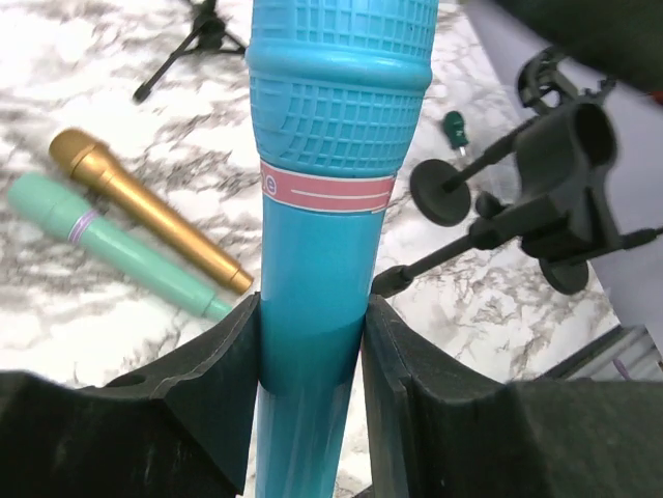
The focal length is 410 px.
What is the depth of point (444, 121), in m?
0.672
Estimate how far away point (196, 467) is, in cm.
6.9
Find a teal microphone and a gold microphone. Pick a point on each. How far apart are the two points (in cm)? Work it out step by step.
Teal microphone: at (45, 201), depth: about 35.8 cm
Gold microphone: at (84, 158), depth: about 38.1 cm
Gap in the image plane: about 4.9 cm
Depth gap = 38.1 - 35.8 = 2.3 cm
Total distance = sqrt(gap in the image plane^2 + depth gap^2) = sqrt(4.9^2 + 2.3^2) = 5.4 cm
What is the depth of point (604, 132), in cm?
23.6
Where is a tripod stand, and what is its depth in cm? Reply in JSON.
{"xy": [208, 28], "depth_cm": 47.1}
